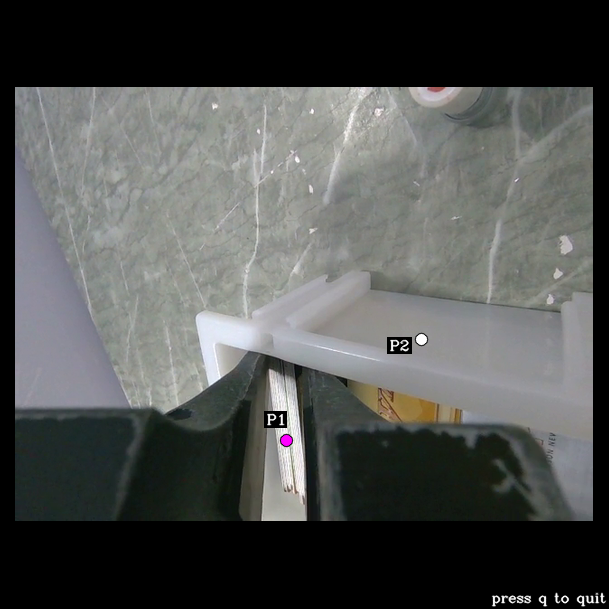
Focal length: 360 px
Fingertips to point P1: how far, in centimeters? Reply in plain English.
Point P1 sits 4.5cm from the gripper's fingertips.
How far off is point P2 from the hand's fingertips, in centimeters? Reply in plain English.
Point P2 is located 4.8cm from the end effector's fingertips.
